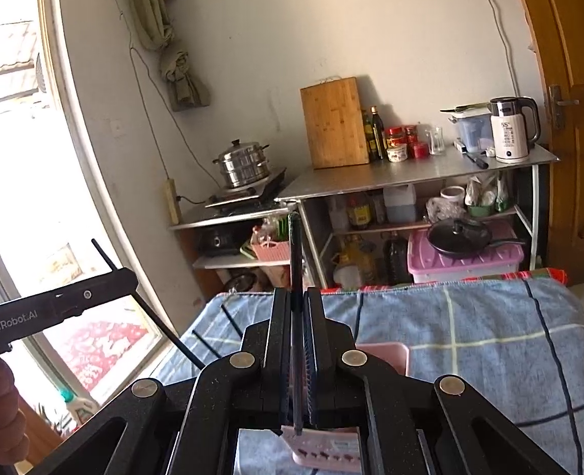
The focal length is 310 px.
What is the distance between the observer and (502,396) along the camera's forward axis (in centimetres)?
30.7

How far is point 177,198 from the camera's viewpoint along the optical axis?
5.306 ft

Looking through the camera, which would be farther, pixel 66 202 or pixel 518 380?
pixel 66 202

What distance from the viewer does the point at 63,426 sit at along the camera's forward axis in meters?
0.93

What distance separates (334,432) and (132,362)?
1.68 meters

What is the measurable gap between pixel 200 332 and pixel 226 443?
65.2 cm

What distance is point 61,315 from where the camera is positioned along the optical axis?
12.9 centimetres

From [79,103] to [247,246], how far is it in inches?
43.93

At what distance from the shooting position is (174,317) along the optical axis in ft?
5.33

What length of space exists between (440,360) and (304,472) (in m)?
0.25

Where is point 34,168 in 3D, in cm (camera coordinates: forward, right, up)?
(234.4, -262.4, 65.3)

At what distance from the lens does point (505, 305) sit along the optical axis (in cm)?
44.5

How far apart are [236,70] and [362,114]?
0.77 metres

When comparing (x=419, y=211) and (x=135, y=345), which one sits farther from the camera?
(x=135, y=345)

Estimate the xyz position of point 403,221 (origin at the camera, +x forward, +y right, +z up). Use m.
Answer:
(1.531, 0.566, 0.075)

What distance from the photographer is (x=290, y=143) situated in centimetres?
170.3

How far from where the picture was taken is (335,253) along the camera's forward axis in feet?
5.46

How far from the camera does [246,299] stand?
73.3 cm

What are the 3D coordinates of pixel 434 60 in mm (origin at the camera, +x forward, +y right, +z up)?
(1235, 699, 851)

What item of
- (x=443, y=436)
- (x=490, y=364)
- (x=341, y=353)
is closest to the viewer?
(x=443, y=436)

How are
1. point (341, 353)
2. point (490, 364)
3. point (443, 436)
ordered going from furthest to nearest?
point (490, 364) > point (341, 353) > point (443, 436)

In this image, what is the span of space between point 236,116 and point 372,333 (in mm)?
1569

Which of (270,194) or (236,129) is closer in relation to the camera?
(270,194)
